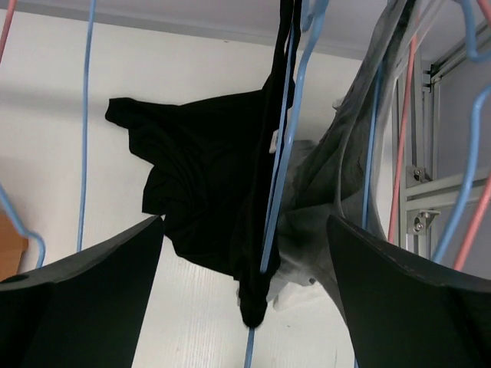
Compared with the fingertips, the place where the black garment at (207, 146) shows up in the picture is higher.
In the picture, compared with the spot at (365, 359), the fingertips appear higher.
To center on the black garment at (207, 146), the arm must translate left.
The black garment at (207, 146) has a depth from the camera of 55.3 cm.
